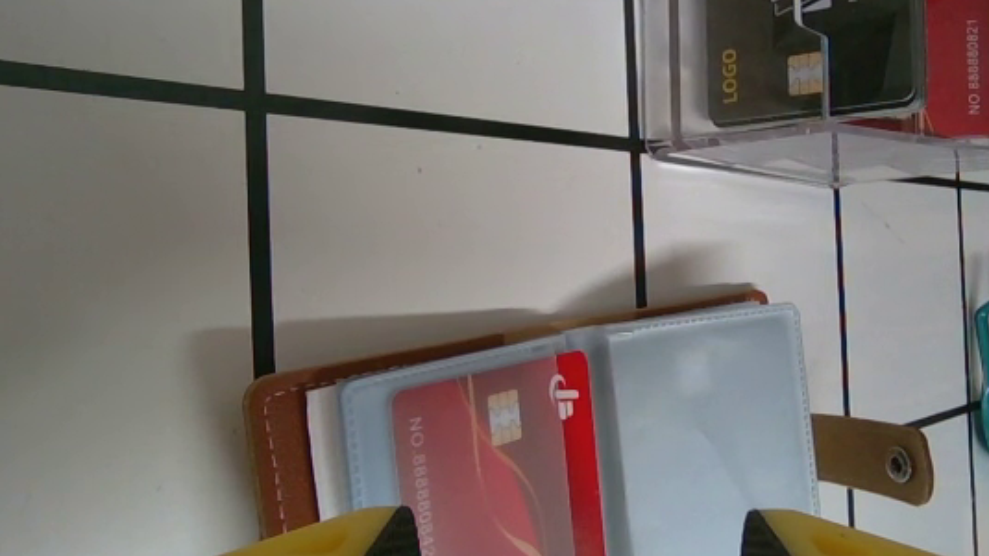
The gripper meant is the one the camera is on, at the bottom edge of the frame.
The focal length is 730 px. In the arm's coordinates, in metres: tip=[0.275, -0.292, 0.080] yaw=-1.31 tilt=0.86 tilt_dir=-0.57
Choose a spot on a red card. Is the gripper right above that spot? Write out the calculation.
Red card: pixel (509, 523)
Spot straight below the gripper: (385, 475)
Gap right in the picture ≈ 0.028 m
Gap up in the picture ≈ -0.014 m
Picture right, in the arm's axes = (cos(yaw), sin(yaw)) = (cos(-1.31), sin(-1.31)) = (0.258, -0.966)
Picture up, in the arm's axes = (-sin(yaw), cos(yaw)) = (0.966, 0.258)
Move = gap right × picture right + gap up × picture up = 0.028 × (0.258, -0.966) + (-0.014) × (0.966, 0.258) = (-0.006, -0.031) m
Target = tip + move = (0.275, -0.292) + (-0.006, -0.031) = (0.269, -0.323) m
Length of the move = √((-0.006)² + (-0.031)²) = 0.032 m
Lined up (within 0.02 m)? 0.032 ≥ 0.02, so no
